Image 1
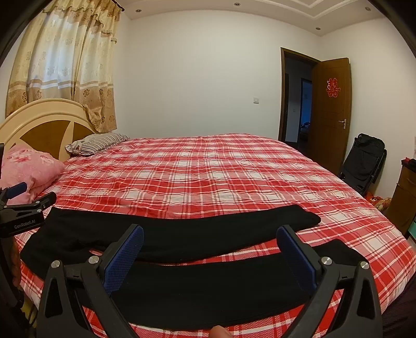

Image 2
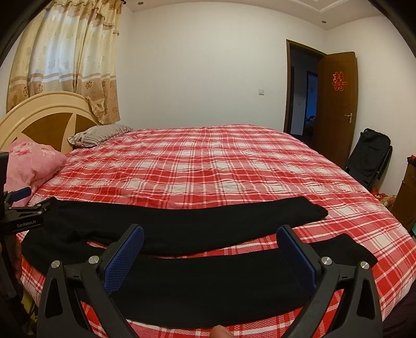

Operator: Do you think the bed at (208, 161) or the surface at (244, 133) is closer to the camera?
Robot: The bed at (208, 161).
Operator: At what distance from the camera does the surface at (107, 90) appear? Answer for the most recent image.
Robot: About 1.321 m.
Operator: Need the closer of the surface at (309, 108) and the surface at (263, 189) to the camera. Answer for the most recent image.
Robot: The surface at (263, 189).
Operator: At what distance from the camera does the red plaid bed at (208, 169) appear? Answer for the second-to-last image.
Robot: About 0.744 m.
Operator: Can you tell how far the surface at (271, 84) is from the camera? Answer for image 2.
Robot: About 2.021 m.
